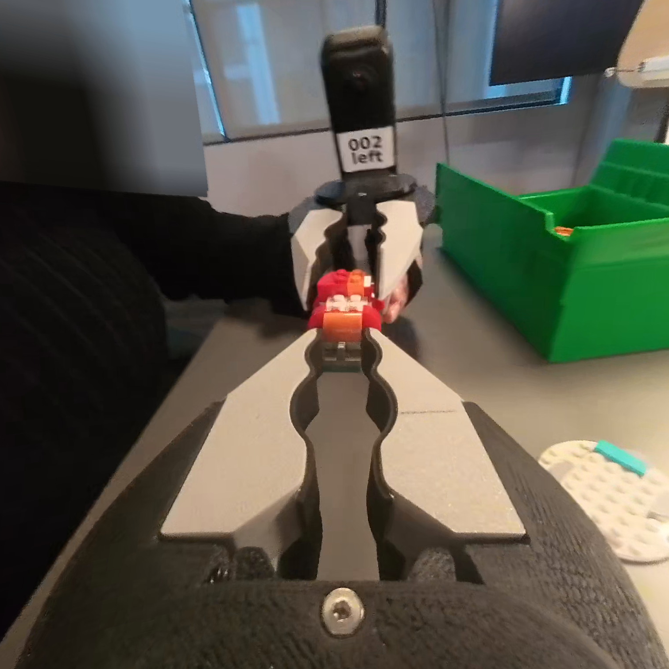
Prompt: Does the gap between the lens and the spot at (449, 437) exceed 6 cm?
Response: Yes.

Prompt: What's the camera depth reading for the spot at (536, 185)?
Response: About 259.9 cm.

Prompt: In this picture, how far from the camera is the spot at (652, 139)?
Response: About 216.7 cm.

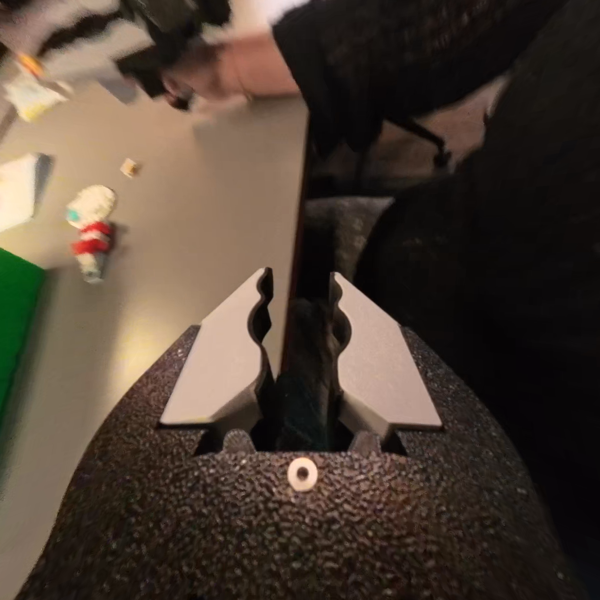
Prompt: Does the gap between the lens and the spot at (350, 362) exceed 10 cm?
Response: No.

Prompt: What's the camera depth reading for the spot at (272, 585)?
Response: About 3.8 cm.

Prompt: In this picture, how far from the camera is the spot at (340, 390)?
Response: About 7.1 cm.

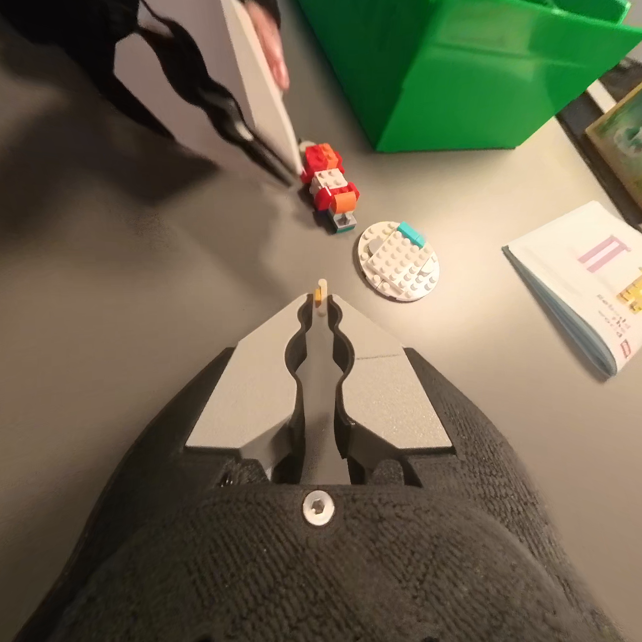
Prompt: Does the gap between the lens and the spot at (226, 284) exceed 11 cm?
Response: Yes.

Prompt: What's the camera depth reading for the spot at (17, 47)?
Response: About 17.9 cm.

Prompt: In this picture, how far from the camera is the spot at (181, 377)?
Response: About 13.5 cm.

